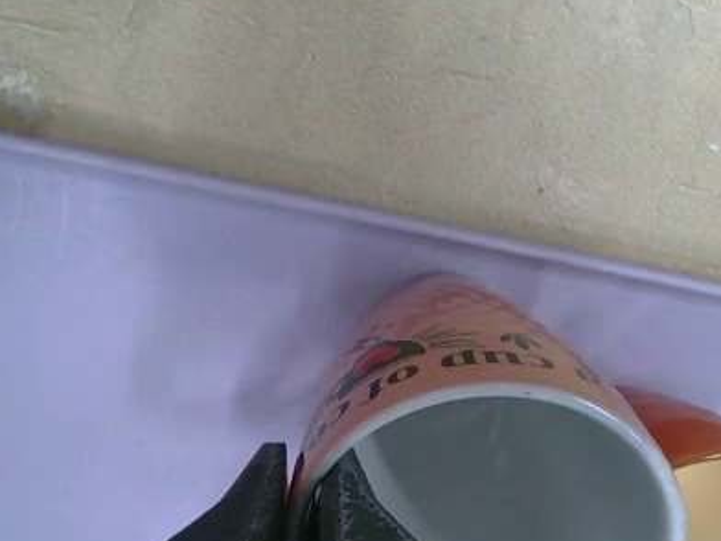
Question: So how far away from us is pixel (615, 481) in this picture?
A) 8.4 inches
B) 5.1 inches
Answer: B

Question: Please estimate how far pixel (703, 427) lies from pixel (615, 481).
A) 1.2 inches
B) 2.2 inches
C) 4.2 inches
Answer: B

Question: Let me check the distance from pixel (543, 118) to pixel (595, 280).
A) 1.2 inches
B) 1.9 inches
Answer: B

